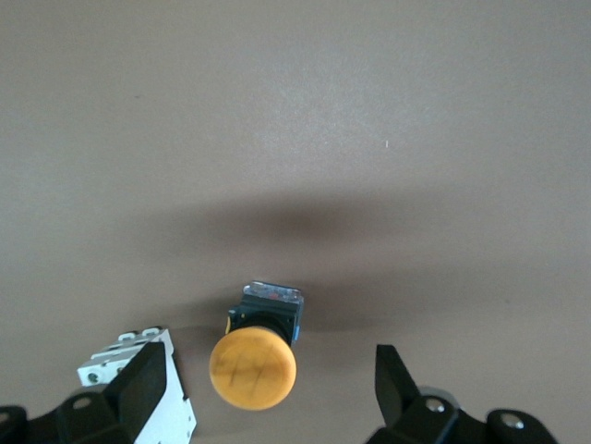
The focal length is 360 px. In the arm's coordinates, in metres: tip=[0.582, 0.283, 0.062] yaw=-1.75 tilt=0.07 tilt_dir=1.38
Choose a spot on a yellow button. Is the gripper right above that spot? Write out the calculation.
Yellow button: at (251, 367)
Spot straight below the gripper: (274, 353)
Offset right in the picture ≈ -0.008 m
Offset up in the picture ≈ 0.000 m
Picture right, in the arm's axes = (cos(yaw), sin(yaw)) = (cos(-1.75), sin(-1.75)) = (-0.178, -0.984)
Picture up, in the arm's axes = (-sin(yaw), cos(yaw)) = (0.984, -0.178)
Move = offset right · picture right + offset up · picture up = -0.008 · (-0.178, -0.984) + 0.000 · (0.984, -0.178) = (0.001, 0.008) m
New position = tip + move = (0.582, 0.283) + (0.001, 0.008) = (0.583, 0.291) m
Length of the move = √(0.001² + 0.008²) = 0.008 m
Lined up (within 0.02 m)? 0.008 < 0.02, so yes
